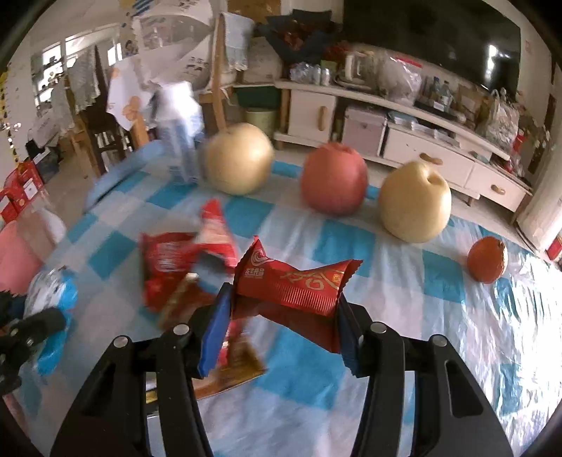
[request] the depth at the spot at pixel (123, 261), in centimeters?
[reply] 17.5 centimeters.
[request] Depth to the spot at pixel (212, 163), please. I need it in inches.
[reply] 8.3 inches.
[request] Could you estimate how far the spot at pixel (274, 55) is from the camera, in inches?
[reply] 38.2 inches.
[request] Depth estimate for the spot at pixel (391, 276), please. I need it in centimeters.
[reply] 17.2 centimeters.
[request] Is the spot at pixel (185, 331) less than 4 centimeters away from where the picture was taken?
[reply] No.
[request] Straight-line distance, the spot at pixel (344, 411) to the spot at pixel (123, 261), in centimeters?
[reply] 23.1 centimeters.
